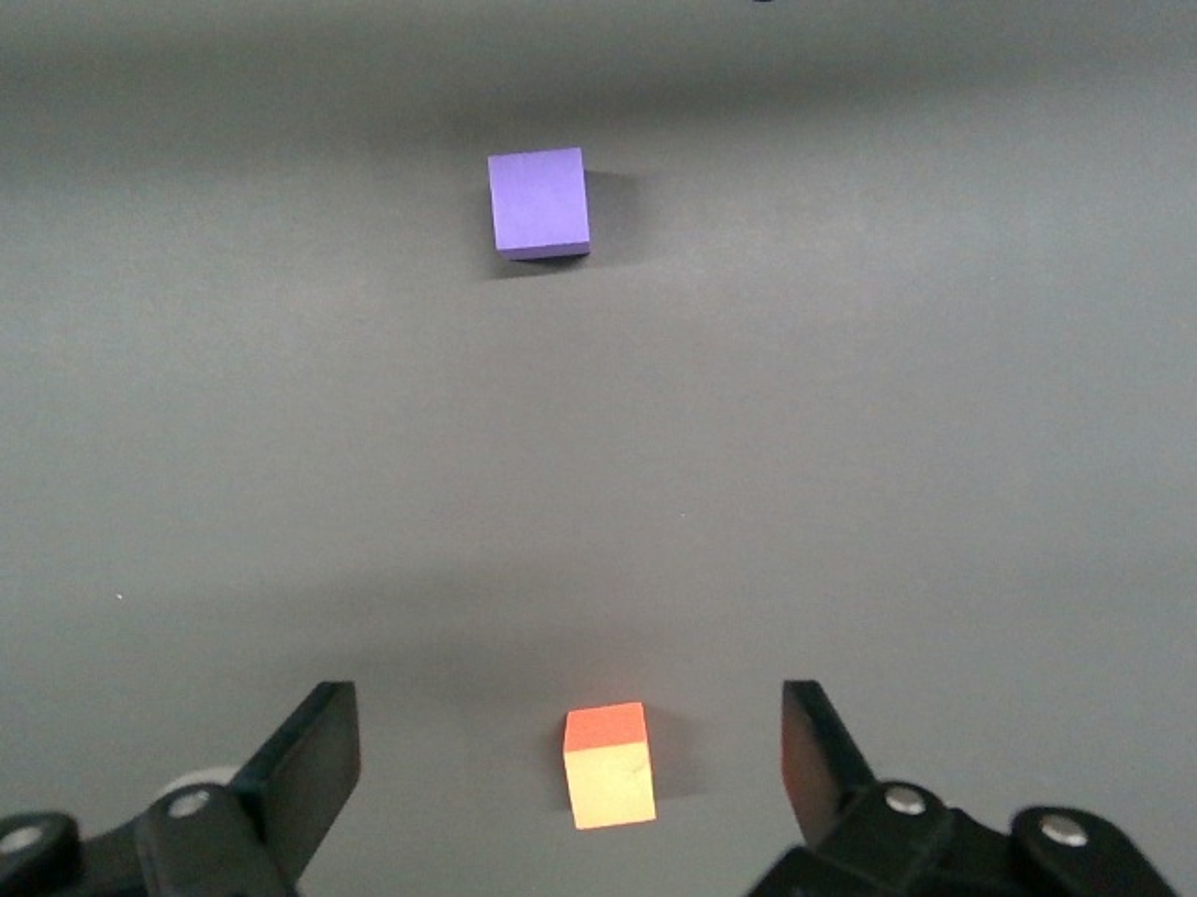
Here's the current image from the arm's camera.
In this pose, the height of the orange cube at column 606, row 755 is 0.057 m.
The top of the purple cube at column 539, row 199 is 0.061 m above the table.
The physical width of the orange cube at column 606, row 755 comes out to 0.060 m.
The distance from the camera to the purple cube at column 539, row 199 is 0.469 m.
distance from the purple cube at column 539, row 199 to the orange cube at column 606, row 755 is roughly 0.393 m
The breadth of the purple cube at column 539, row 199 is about 0.062 m.
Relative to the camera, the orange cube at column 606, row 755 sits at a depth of 0.526 m.
